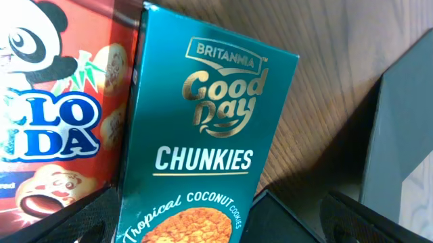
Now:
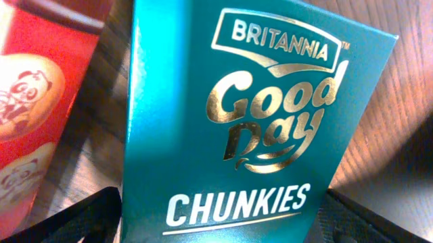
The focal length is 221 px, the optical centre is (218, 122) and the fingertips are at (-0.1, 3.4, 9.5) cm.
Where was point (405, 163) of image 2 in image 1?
[331, 162]
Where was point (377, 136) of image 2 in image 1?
[304, 139]
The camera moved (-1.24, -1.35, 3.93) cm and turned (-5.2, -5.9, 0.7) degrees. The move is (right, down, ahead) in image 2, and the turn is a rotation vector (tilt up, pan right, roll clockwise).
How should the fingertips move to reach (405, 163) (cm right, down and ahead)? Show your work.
In image 1: (331, 162)
Lens distortion: small
Corrected for the turn = (331, 162) rotated by (5.2, 5.9, -0.7) degrees = (360, 142)
Parallax in x = 360 − 405 = -45 px
Pixels from centre = 360 − 218 = 142 px
Depth = (focal length × move right − pixels from centre × move ahead) / parallax = (221 × (-1.24) − 142 × 3.93) / (-45) = (-274.04 − 558.06) / (-45) = -832.1 / (-45) = 18.5 cm
Right of the camera ≈ 16.0 cm
Down from the camera ≈ 3.5 cm
From the fingertips = (right, down, depth) − fingertips = (16.0, 3.5, 18.5) − (-0.1, 3.4, 9.5) = (16.1, 0.1, 9.0) cm
Is that point where the fingertips would close? no
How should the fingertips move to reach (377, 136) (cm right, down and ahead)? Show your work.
In image 1: (304, 139)
Lens distortion: small
Corrected for the turn = (304, 139) rotated by (5.2, 5.9, -0.7) degrees = (331, 118)
Parallax in x = 331 − 377 = -46 px
Pixels from centre = 331 − 218 = 113 px
Depth = (focal length × move right − pixels from centre × move ahead) / parallax = (221 × (-1.24) − 113 × 3.93) / (-46) = (-274.04 − 444.09) / (-46) = -718.13 / (-46) = 15.6 cm
Right of the camera ≈ 11.4 cm
Down from the camera ≈ 1.1 cm
From the fingertips = (right, down, depth) − fingertips = (11.4, 1.1, 15.6) − (-0.1, 3.4, 9.5) = (11.5, -2.3, 6.1) cm
Is that point where the fingertips would close? no
